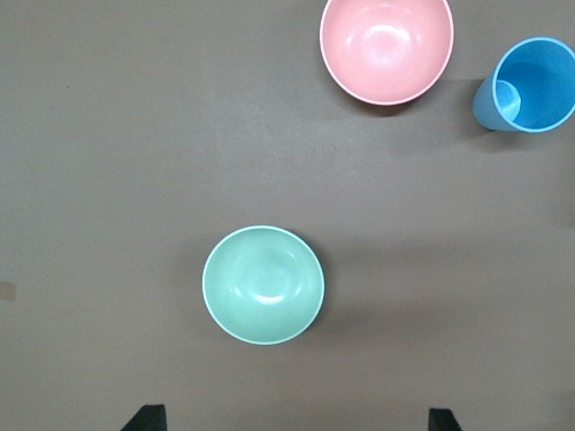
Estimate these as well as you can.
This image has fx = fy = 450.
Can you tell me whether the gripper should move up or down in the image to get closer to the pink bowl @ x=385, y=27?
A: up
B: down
A
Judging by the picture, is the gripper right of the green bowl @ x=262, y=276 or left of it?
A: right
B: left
A
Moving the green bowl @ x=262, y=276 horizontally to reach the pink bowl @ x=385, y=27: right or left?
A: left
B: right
B
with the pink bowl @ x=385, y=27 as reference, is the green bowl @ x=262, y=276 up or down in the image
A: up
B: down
B
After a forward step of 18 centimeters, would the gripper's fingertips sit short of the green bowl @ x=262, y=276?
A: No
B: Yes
B
